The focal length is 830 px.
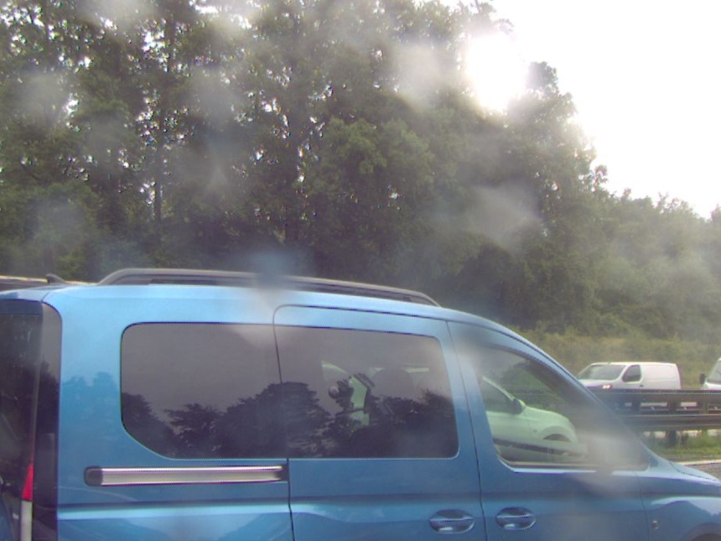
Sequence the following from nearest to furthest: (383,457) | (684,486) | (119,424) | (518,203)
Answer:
1. (119,424)
2. (383,457)
3. (684,486)
4. (518,203)

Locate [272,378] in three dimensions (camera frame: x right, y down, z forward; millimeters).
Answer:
(-315, 367, 2892)

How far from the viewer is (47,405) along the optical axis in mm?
2382

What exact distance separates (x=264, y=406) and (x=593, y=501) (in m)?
1.83

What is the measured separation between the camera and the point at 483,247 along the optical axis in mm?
64419

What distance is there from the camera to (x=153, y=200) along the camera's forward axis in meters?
50.9

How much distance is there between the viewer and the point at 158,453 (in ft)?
8.32

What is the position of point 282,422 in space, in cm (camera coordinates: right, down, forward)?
(-27, 51, 284)

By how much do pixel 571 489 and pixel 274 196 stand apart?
45.2m

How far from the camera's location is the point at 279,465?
2.85m

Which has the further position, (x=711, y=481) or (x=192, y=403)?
(x=711, y=481)

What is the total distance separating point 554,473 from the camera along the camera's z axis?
148 inches

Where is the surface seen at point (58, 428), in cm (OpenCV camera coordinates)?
(-92, 46, 239)

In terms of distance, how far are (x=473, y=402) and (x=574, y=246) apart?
70.3m

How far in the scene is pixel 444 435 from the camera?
332cm

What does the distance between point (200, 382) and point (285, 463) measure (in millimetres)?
406

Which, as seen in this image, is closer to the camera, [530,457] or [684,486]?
[530,457]

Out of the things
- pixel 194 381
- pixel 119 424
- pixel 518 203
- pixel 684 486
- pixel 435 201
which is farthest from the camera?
pixel 518 203

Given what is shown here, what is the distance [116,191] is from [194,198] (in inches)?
167

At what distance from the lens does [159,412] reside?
2.54 meters

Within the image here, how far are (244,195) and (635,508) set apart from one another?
44739 mm

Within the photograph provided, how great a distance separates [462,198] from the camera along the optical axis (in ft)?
191

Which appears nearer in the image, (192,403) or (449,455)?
(192,403)
